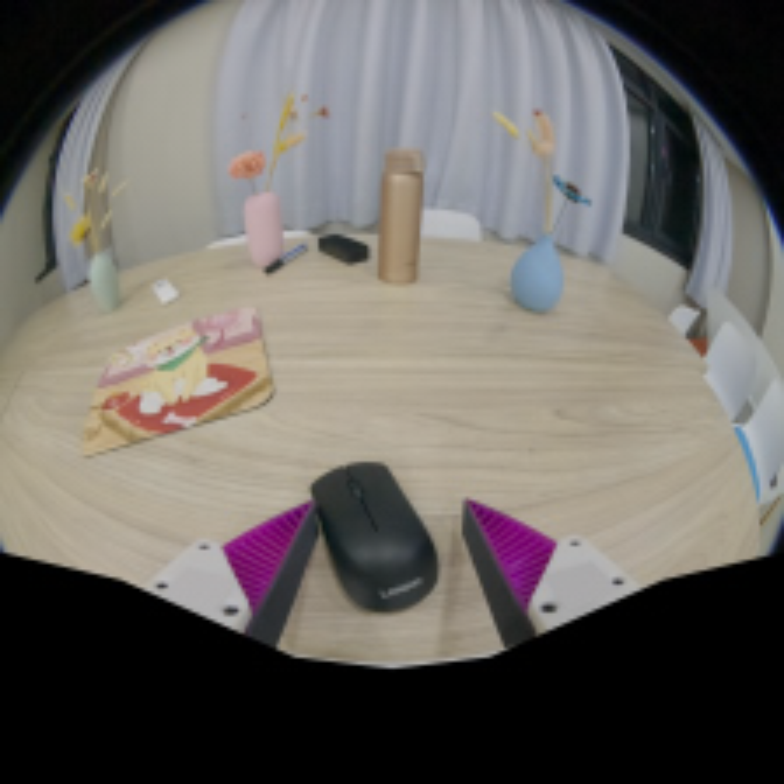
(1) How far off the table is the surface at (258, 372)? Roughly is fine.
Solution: The surface at (258, 372) is 0 mm above the table.
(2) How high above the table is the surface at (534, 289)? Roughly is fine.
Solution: Relative to the table, the height of the surface at (534, 289) is 45 mm.
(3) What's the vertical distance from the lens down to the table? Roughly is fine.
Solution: The lens's height over the table is 200 mm.
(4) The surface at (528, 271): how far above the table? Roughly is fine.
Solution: The surface at (528, 271) is 67 mm above the table.
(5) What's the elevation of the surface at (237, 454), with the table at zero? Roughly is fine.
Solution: The surface at (237, 454) is 0 mm above the table.
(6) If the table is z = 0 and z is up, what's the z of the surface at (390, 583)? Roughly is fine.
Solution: Relative to the table, the height of the surface at (390, 583) is 38 mm.
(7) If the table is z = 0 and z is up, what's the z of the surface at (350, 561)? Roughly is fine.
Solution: Relative to the table, the height of the surface at (350, 561) is 40 mm.
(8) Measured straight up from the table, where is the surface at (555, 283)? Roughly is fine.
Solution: Measured up from the table, the surface at (555, 283) is at 63 mm.
